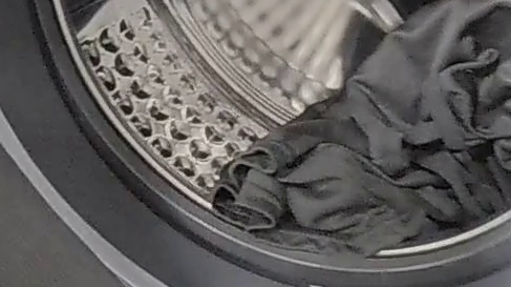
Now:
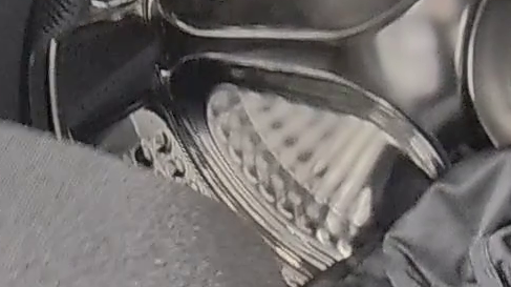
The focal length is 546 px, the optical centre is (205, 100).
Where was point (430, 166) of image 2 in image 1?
[392, 26]
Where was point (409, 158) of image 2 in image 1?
[373, 23]
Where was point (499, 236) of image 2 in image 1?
[449, 71]
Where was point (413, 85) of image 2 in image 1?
out of view
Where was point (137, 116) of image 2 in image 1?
out of view
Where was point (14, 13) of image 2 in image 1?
out of view
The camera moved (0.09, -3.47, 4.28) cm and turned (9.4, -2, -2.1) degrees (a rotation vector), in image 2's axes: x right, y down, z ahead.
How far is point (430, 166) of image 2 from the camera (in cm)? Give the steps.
Match in image 1: (392, 26)
Lens distortion: too large to triangulate
Estimated depth ≈ 40.4 cm
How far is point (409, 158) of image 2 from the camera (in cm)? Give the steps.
Match in image 1: (373, 23)
Lens distortion: too large to triangulate
Estimated depth ≈ 42.0 cm
